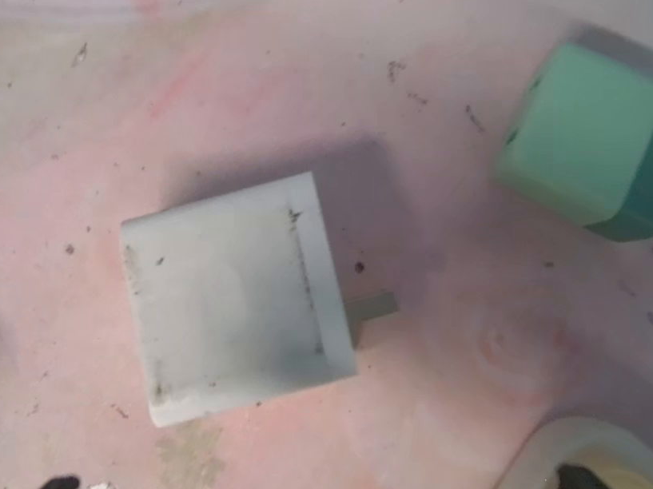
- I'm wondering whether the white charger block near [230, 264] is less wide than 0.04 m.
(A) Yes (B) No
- B
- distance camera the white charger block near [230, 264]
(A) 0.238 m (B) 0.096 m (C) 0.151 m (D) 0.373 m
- C
